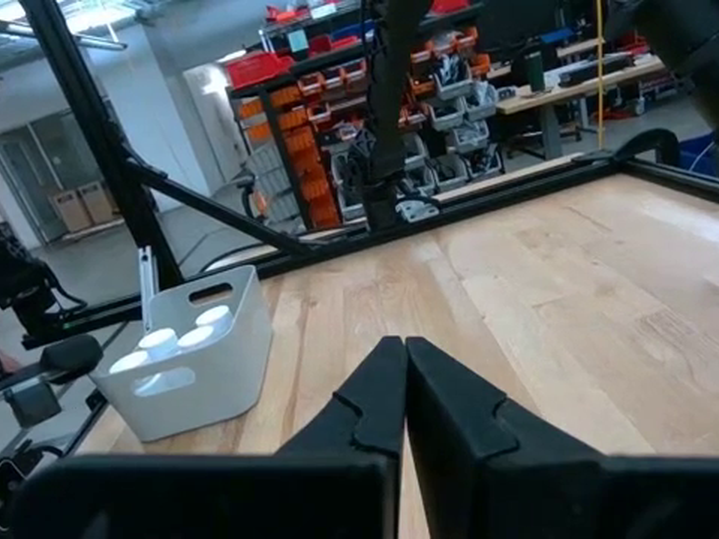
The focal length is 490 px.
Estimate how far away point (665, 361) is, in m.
0.35
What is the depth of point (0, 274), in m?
0.75
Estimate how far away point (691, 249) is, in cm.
47.9
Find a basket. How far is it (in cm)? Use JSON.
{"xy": [252, 69], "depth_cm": 263.4}
